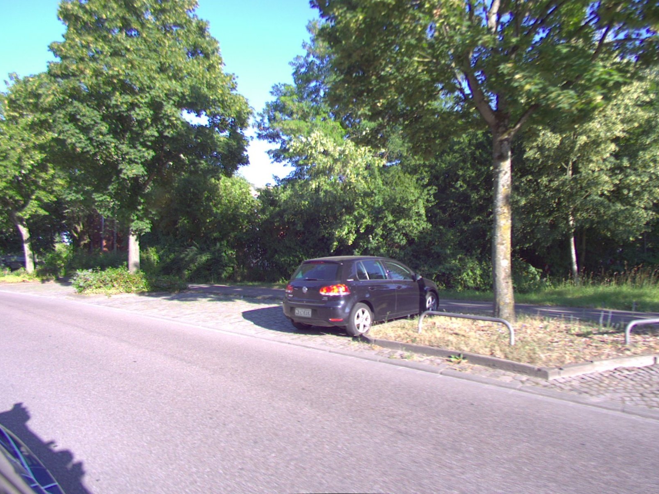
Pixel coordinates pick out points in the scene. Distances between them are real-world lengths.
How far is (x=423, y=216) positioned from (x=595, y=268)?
7.13m

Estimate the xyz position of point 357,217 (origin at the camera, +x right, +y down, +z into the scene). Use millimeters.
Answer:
(1157, -1212, 17150)

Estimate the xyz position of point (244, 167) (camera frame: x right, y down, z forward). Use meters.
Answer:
(-3.63, -3.31, 17.63)

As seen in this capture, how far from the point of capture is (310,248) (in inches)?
768

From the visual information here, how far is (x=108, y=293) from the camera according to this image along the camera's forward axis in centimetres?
1635

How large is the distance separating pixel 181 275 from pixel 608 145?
821 inches

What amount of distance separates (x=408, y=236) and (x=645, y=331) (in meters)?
11.4

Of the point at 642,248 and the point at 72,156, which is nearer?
the point at 642,248

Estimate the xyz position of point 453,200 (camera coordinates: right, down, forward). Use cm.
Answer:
(486, -178, 1595)

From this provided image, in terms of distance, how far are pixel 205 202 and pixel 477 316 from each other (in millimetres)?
19192

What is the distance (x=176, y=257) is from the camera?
24048mm

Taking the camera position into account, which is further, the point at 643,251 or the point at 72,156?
the point at 72,156

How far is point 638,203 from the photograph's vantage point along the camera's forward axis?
465 inches

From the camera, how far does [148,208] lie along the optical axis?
17.1 metres

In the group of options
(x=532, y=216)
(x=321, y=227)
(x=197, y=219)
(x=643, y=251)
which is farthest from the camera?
(x=197, y=219)

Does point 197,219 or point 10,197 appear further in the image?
point 10,197

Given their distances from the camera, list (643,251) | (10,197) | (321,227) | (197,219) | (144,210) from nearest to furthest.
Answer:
(643,251) → (144,210) → (321,227) → (197,219) → (10,197)

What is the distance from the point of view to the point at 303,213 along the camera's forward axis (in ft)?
63.9

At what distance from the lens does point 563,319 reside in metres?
7.88

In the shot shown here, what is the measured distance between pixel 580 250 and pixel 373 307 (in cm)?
1242

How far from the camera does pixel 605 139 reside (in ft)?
36.2

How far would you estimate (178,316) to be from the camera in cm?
1134

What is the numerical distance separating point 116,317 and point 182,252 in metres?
13.3
